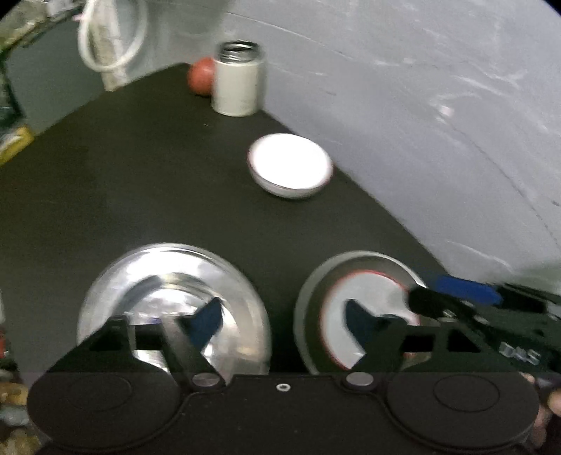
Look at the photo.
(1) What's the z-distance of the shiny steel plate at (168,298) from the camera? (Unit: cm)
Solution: around 21.5 centimetres
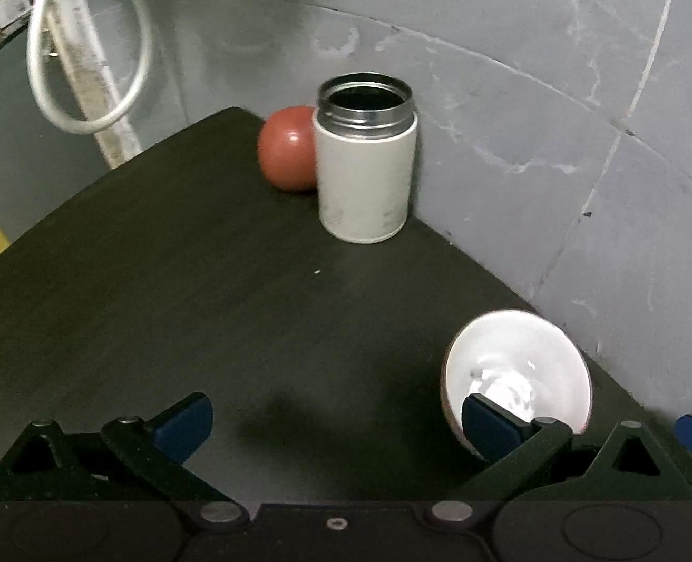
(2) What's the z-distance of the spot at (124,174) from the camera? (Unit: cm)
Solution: around 35.4 centimetres
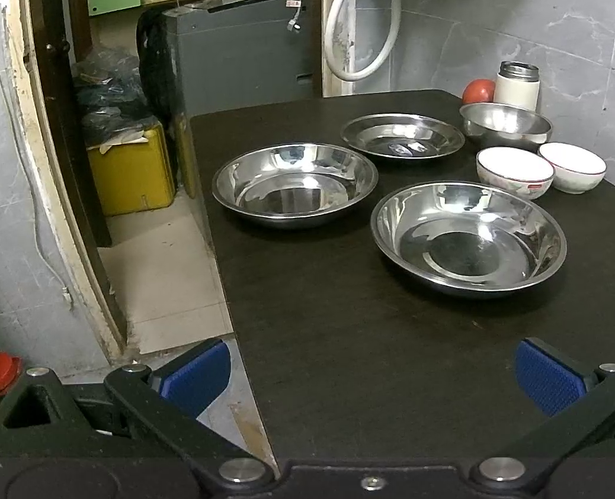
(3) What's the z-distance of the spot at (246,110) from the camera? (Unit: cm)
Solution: around 70.0 centimetres
